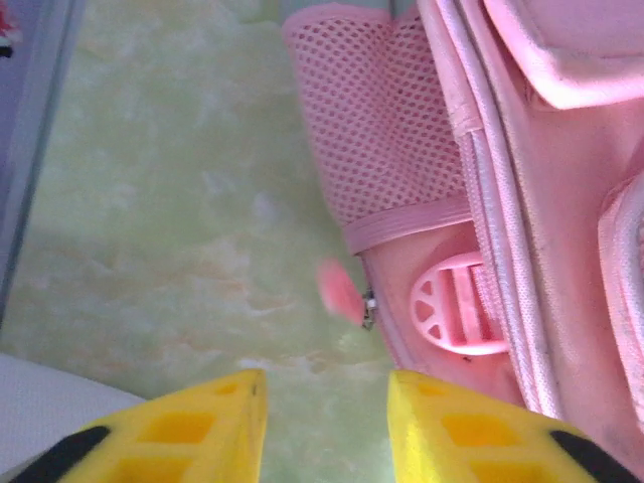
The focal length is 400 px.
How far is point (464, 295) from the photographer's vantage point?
0.121 m

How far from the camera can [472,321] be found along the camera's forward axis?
120 millimetres

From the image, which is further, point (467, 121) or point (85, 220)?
point (85, 220)

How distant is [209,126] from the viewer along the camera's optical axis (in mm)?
190

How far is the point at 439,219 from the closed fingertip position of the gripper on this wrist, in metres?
0.057

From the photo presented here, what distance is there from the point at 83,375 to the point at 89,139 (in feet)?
0.403

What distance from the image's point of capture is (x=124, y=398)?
0.608 feet

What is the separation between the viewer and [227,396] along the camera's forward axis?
2.99 inches

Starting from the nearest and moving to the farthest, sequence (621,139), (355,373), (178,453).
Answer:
(178,453) < (621,139) < (355,373)

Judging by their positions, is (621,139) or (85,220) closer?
(621,139)

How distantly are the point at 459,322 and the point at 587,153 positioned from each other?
5.9 cm

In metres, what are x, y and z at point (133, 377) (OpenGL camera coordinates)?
(-0.092, -0.067, -0.192)

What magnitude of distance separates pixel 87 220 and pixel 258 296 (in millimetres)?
103

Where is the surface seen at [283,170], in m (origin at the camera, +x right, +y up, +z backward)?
(-0.018, 0.032, -0.180)

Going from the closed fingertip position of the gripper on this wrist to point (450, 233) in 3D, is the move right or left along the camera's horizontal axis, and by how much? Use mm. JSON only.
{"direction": "right", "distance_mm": 39}

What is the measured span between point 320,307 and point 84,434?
0.377 feet

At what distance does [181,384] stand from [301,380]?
59 millimetres

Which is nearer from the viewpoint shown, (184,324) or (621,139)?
(621,139)

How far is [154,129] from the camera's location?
19.8 cm

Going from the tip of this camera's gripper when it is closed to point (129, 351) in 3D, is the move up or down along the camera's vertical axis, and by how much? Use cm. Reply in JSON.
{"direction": "down", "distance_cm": 2.5}

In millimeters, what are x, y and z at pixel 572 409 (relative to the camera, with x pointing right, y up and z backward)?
(66, -44, -103)

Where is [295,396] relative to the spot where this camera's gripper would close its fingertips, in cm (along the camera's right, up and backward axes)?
(-1.3, -3.8, -7.7)

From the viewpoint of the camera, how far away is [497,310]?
0.113 metres

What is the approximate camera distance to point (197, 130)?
19.2 centimetres

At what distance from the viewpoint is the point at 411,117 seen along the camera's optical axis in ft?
0.420

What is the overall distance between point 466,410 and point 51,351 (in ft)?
0.709

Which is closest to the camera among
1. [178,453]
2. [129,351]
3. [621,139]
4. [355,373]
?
[178,453]
